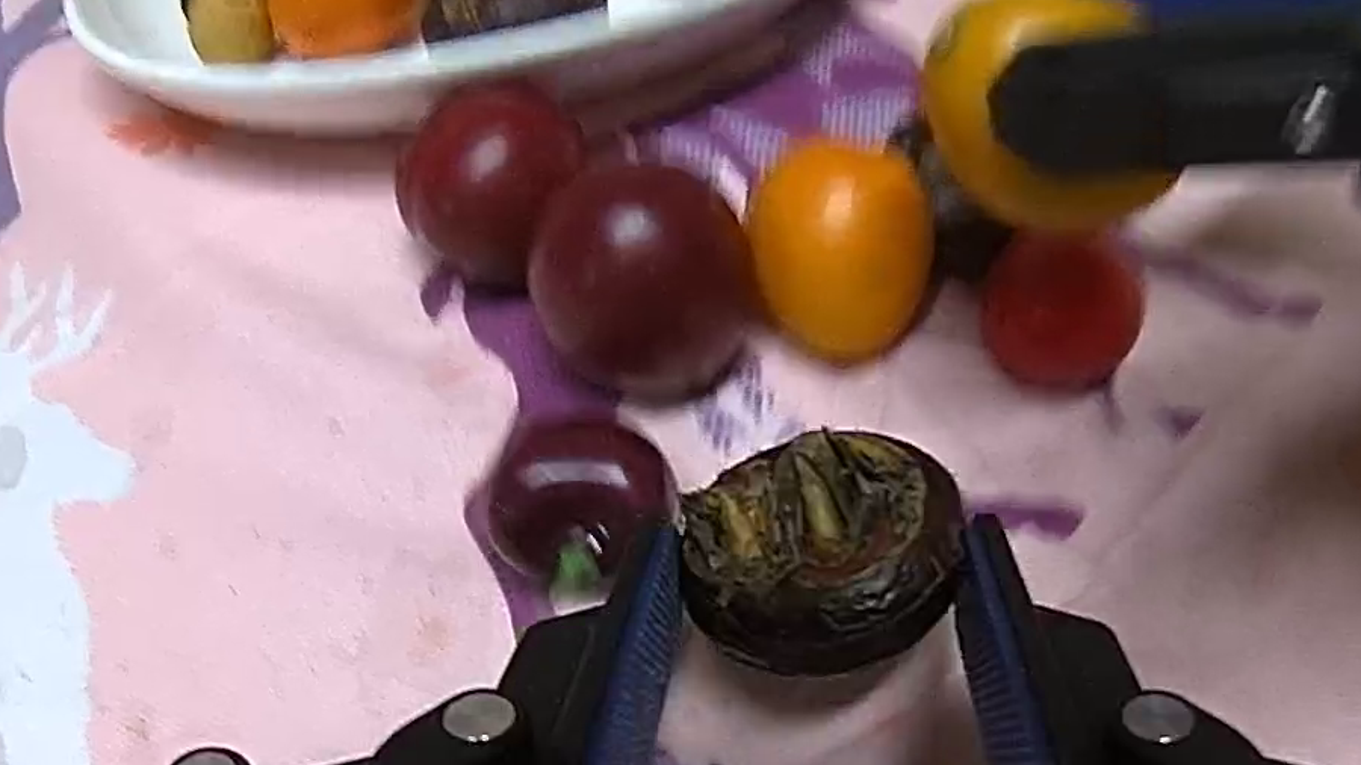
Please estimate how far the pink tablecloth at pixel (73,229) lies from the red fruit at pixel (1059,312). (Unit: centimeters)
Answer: It comes to 22.4 cm.
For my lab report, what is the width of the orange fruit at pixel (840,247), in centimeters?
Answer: Roughly 3.3 cm.
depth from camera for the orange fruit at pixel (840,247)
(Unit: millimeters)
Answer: Maybe 155 mm.
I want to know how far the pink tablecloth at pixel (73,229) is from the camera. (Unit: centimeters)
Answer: Depth: 17.3 cm.
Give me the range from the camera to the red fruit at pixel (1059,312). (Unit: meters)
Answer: Roughly 0.157 m.
